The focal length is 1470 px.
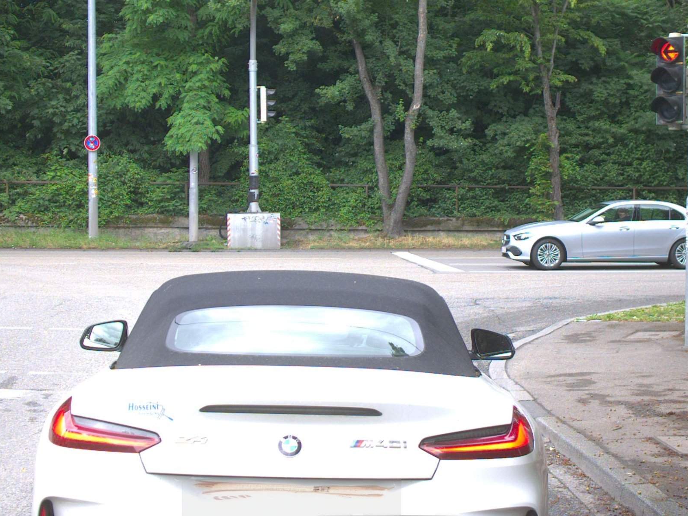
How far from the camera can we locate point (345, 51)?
41.8 metres

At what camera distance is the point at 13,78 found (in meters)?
43.8

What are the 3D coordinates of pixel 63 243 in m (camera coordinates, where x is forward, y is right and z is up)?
(38.96, -7.44, 0.38)

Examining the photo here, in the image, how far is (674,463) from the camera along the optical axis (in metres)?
8.96

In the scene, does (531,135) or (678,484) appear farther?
(531,135)

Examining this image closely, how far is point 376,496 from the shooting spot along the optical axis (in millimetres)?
4658

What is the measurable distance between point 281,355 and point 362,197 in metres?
36.5

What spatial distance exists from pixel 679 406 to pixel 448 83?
29.9 meters

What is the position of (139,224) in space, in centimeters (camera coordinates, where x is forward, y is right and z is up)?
(4059, -564, 92)

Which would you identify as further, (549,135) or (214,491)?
(549,135)

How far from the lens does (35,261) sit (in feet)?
108

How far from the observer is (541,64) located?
1548 inches

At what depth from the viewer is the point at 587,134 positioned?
136ft

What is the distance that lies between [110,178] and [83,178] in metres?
1.43

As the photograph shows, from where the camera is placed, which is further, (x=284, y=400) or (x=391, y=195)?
(x=391, y=195)

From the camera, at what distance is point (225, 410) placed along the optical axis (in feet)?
16.0

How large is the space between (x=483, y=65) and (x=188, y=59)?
8.24 meters

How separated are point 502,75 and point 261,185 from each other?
8.68 metres

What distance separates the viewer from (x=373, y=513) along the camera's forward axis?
15.1 ft

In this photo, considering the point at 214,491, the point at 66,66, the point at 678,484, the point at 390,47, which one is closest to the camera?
the point at 214,491

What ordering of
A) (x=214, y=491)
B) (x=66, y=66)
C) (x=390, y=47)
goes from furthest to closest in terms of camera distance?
(x=66, y=66) > (x=390, y=47) > (x=214, y=491)

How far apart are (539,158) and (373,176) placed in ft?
15.4

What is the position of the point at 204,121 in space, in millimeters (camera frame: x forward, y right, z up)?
(39479, -3739, 3634)
